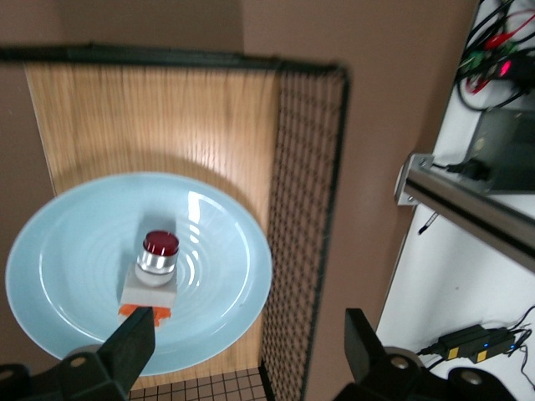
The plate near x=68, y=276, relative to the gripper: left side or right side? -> left
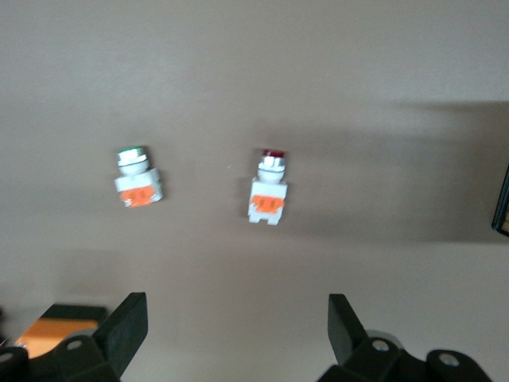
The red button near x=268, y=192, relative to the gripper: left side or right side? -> right
